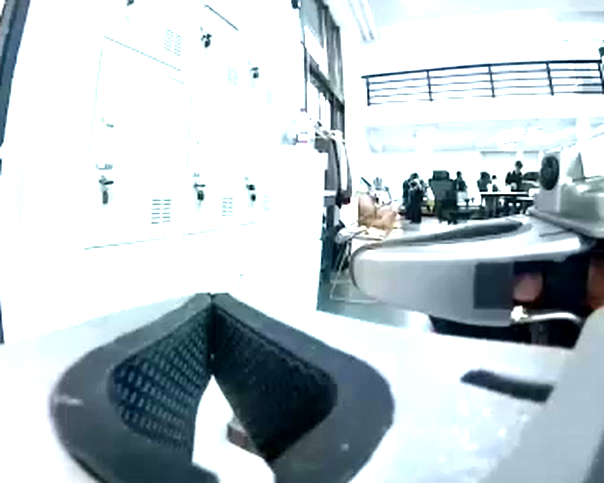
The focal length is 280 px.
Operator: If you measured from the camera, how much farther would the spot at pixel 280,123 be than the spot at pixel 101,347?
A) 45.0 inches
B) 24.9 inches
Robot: A
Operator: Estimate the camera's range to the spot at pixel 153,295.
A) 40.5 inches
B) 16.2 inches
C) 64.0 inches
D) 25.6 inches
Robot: D
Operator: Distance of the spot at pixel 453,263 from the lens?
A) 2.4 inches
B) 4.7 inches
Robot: B
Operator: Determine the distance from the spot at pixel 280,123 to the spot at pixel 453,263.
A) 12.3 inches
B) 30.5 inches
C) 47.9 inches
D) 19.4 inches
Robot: C
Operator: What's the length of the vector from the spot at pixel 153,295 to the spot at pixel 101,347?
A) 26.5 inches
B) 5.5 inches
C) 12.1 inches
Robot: A
